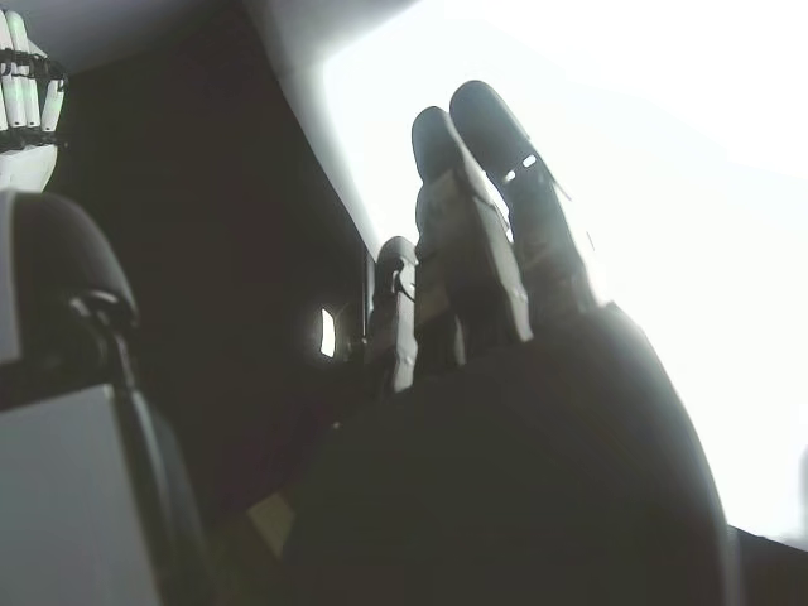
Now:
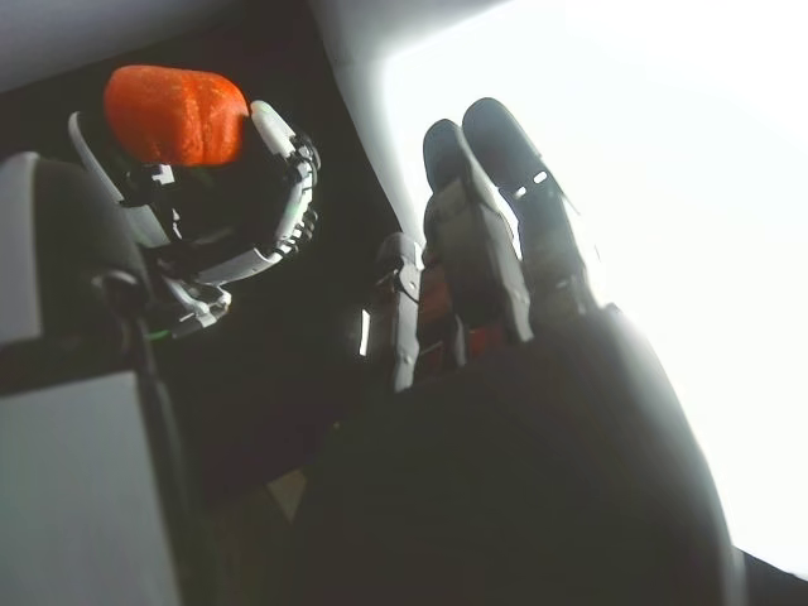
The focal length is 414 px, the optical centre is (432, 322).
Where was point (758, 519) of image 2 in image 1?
[720, 477]
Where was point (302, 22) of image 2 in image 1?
[245, 36]
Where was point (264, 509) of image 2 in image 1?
[243, 536]
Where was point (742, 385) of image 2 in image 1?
[685, 341]
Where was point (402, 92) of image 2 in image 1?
[342, 92]
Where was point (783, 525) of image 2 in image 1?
[744, 480]
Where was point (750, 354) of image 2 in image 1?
[687, 308]
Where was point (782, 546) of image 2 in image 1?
[747, 502]
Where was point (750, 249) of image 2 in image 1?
[671, 204]
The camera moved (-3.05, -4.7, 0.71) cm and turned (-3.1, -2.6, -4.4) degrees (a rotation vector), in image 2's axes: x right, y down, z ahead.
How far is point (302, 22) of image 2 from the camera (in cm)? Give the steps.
In image 1: (245, 36)
Lens distortion: small
Without the rotation = (245, 36) rotated by (3.1, 2.6, 4.4) degrees = (284, -6)
Disparity in y = -6 - 22 = -28 px
Pixels from centre = -6 - 322 = -328 px
Depth = (focal length * move down - pixels from centre * move ahead) / disparity = (414 * (-4.7) - (-328) * 0.71) / (-28) = (-1945.8 - (-232.88)) / (-28) = -1712.92 / (-28) = 61.2 cm
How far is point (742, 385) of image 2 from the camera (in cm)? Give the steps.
In image 1: (685, 341)
Lens distortion: small
Without the rotation = (685, 341) rotated by (3.1, 2.6, 4.4) degrees = (709, 339)
Disparity in y = 339 - 385 = -46 px
Pixels from centre = 339 - 322 = 17 px
Depth = (focal length * move down - pixels from centre * move ahead) / disparity = (414 * (-4.7) - 17 * 0.71) / (-46) = (-1945.8 - 12.07) / (-46) = -1957.87 / (-46) = 42.6 cm
